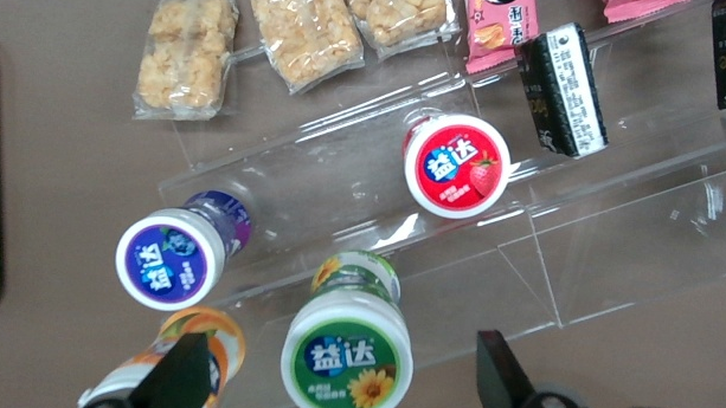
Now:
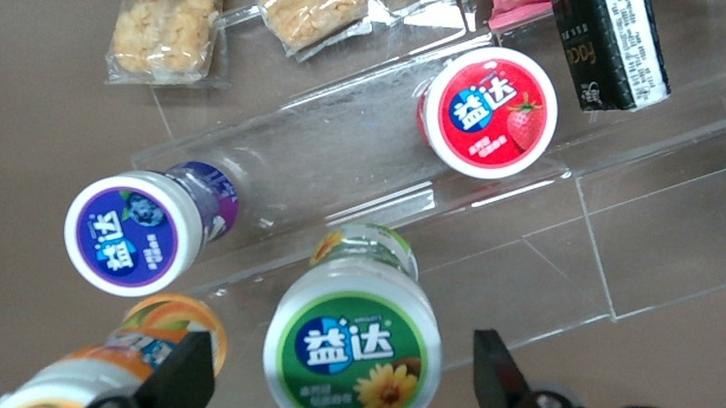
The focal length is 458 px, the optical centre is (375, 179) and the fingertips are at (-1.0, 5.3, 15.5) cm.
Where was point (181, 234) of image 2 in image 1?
[210, 261]
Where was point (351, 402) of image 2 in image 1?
[345, 396]
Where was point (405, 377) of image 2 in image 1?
[384, 379]
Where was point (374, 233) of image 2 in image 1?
[364, 260]
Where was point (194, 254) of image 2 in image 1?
[219, 275]
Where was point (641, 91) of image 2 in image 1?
[583, 143]
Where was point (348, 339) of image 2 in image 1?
[343, 351]
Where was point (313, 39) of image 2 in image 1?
[313, 78]
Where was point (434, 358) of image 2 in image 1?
[405, 365]
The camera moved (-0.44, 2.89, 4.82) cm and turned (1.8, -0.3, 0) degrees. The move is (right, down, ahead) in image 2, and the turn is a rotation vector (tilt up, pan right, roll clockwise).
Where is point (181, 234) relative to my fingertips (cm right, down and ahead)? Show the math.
Same point in image 1: (210, 261)
Lens distortion: small
With the camera's turn undone = (210, 261) rotated by (-1.8, 0.3, 0) degrees = (212, 276)
Shift in y = 276 - 234 = 42 px
Pixels from centre = 276 - 179 = 97 px
Depth = (focal length * move down - pixels from centre * move ahead) / shift = (458 * 2.89 - 97 * 4.82) / 42 = (1323.62 - 467.54) / 42 = 856.08 / 42 = 20.4 cm
Right of the camera = (x - centre x) * depth / focal length = (181 - 375) * 20.4 / 458 = -8.6 cm
Down from the camera = (y - centre y) * depth / focal length = (234 - 179) * 20.4 / 458 = 2.4 cm
Offset = (right, down, depth) - fingertips = (-8.6, 2.4, 20.4) - (-1.0, 5.3, 15.5) = (-7.6, -2.9, 4.9) cm
Would the fingertips close on that exact spot? no
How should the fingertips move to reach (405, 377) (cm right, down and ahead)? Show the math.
Same point in image 1: (384, 379)
Lens distortion: small
With the camera's turn undone = (384, 379) rotated by (-1.8, 0.3, 0) degrees = (387, 396)
Shift in y = 396 - 377 = 19 px
Pixels from centre = 396 - 179 = 217 px
Depth = (focal length * move down - pixels from centre * move ahead) / shift = (458 * 2.89 - 217 * 4.82) / 19 = (1323.62 - 1045.94) / 19 = 277.68 / 19 = 14.6 cm
Right of the camera = (x - centre x) * depth / focal length = (405 - 375) * 14.6 / 458 = 1.0 cm
Down from the camera = (y - centre y) * depth / focal length = (377 - 179) * 14.6 / 458 = 6.3 cm
Offset = (right, down, depth) - fingertips = (1.0, 6.3, 14.6) - (-1.0, 5.3, 15.5) = (2.0, 1.0, -0.9) cm
Would the fingertips close on that exact spot? yes
